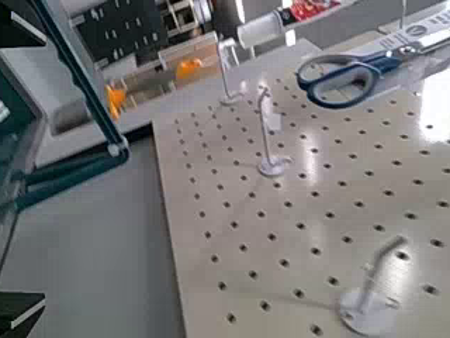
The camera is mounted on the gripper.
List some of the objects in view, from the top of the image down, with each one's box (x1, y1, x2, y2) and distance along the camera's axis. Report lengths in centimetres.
- white paper roll: [238, 13, 283, 48]; 40.6 cm
- orange plastic object: [176, 58, 202, 79]; 43.4 cm
- orange plastic object: [105, 84, 125, 121]; 43.4 cm
- white pegboard hook: [257, 87, 292, 177]; 34.8 cm
- white pegboard hook: [339, 235, 408, 337]; 21.7 cm

